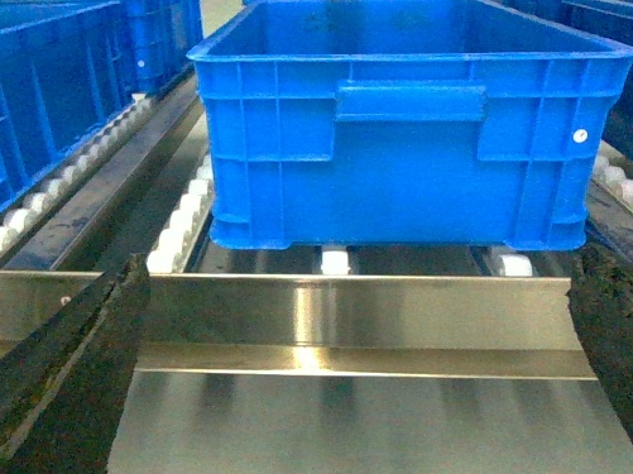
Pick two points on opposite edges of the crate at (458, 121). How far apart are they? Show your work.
Physical span ~ 29.4 cm
Edges: (209, 121), (604, 121)
Span in pixels = 604 - 209 = 395 px
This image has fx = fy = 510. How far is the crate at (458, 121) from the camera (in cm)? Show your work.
Depth = focal length * physical span / span in pixels = 510 * 29.4 / 395 = 38.0 cm
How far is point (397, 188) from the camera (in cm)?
40.0
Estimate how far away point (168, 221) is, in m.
0.518
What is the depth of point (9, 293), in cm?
39.0
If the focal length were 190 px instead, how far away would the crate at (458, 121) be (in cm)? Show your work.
Depth = focal length * physical span / span in pixels = 190 * 29.4 / 395 = 14.1 cm
